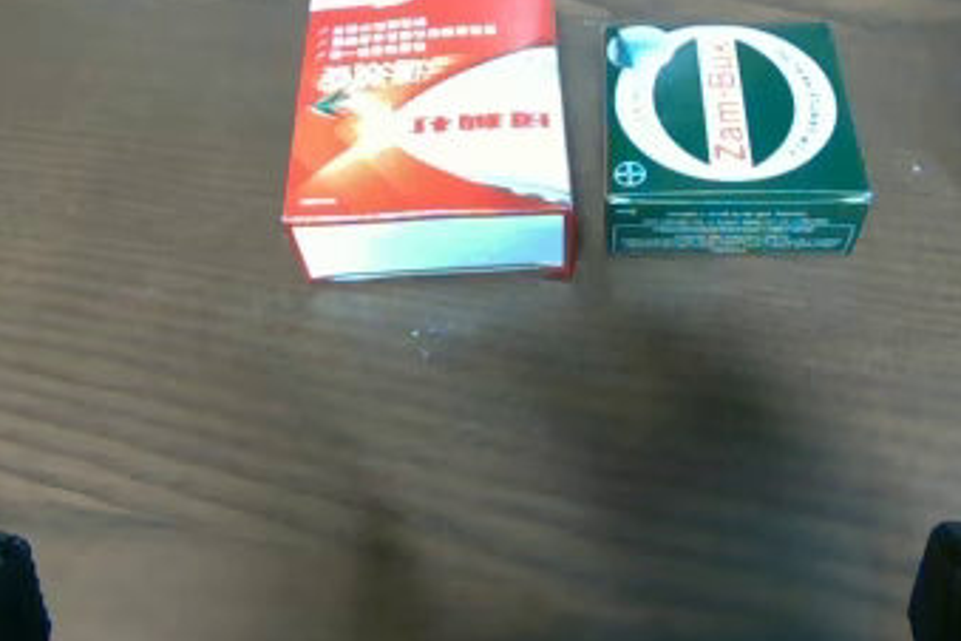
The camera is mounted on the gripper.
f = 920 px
(1) Quick one: left or right to line the gripper up with the green box near x=735, y=160?
A: right B: left
Solution: A
(2) Which is it in the photo: is the green box near x=735, y=160 to the left or to the right of the red box near x=432, y=191?
A: left B: right
Solution: B
